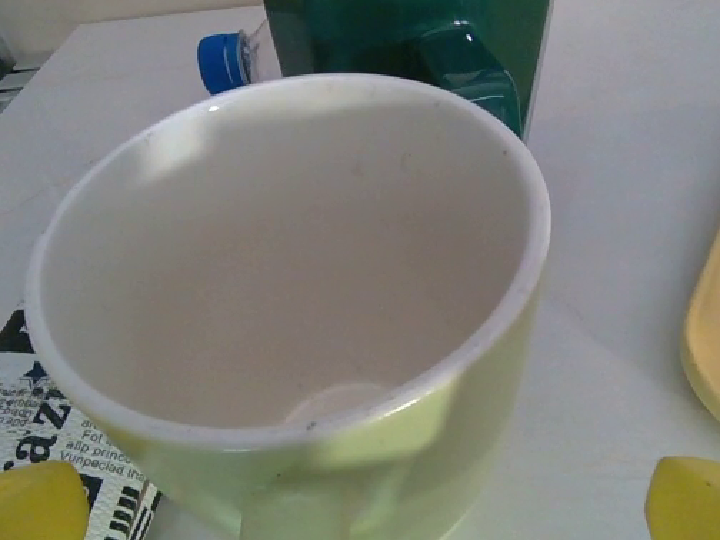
Give the depth of the printed packet seen at 26,423 relative to the camera. -> 14.4 centimeters
How far is the pale green mug seen at 299,295 from where the picture was taken? -> 14.3 centimeters
What depth does the camera see the dark green mug seen at 412,2 at? -> 12.7 centimeters
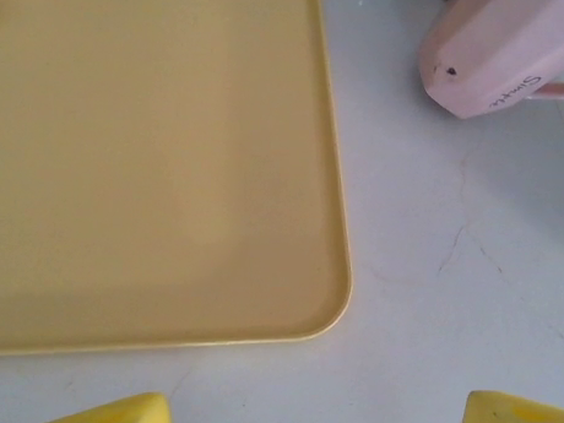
Give the depth of the pink mug seen at 518,42 relative to the camera. -> 24.7 centimeters
How far is the yellow tray seen at 125,152 from where the picture was taken? -> 26.7 centimeters
What depth does the camera see point 544,289 at? -> 30.1 centimeters
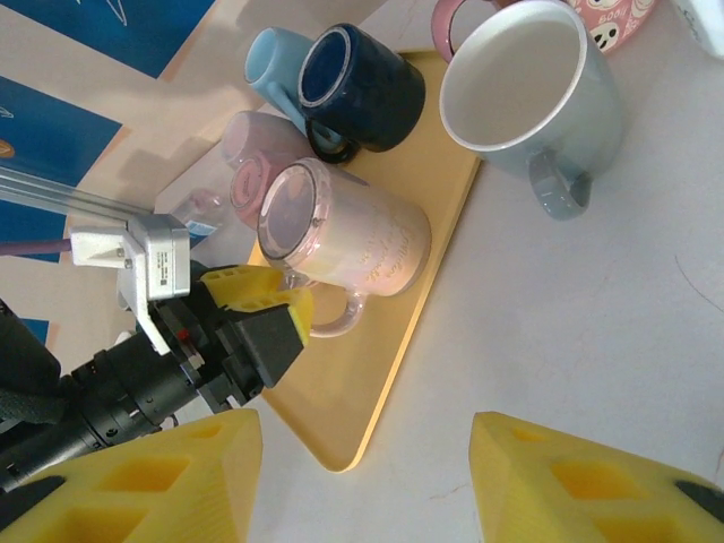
Give the depth of the grey mug seen at 532,95 relative to the camera. -> 23.0 centimeters
How far is the light blue mug seen at 272,55 from where the picture was taken? -> 41.1 centimeters
What depth does the camera see point 198,65 at? -> 57.3 centimeters
